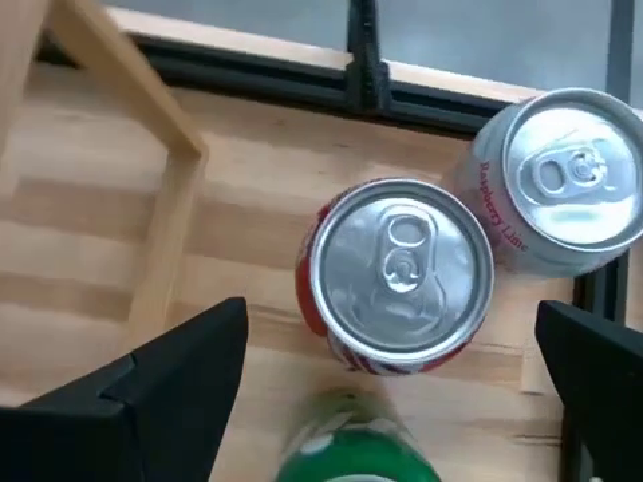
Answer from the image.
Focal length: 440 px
[request] How far is it from the red can at <393, 273> over to the white can at <568, 174>? I need it in mm. Tell me briefly.
[reply] About 66 millimeters, straight-line.
[request] How far is point <582, 115> to point <516, 380>? I need it in mm. Tell me briefly.
[reply] I get 158 millimeters.
[request] Depth of point <98, 212> from the viewer? I need it in mm. Tell me briefly.
[reply] Its depth is about 257 millimeters.
[request] What depth would a depth sensor at the camera report for the red can at <393, 273>? I need it in mm. Tell me briefly.
[reply] 128 millimeters, roughly.
[request] Which of these two is further from the camera: point <516, 380>, the white can at <568, 174>? Tell me briefly.
[reply] It's point <516, 380>.
[request] Next: point <528, 454> or point <582, 115>, which is closer to the camera? Tell me briefly.
[reply] The closer one is point <582, 115>.
